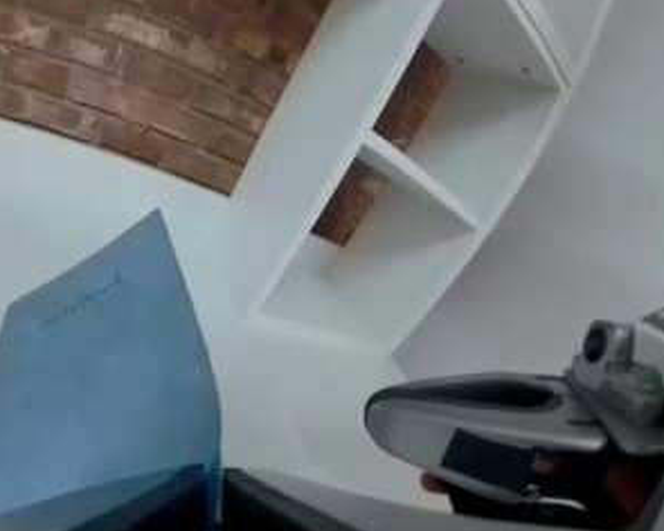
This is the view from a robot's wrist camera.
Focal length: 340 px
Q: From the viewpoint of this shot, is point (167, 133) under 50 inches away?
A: yes
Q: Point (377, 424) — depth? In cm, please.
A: about 16.1 centimeters
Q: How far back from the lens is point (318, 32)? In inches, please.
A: about 18.8 inches
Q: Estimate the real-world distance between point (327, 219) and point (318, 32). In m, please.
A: about 0.380 meters
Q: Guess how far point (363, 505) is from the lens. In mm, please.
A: about 77 millimeters
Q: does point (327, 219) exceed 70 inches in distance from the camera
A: no
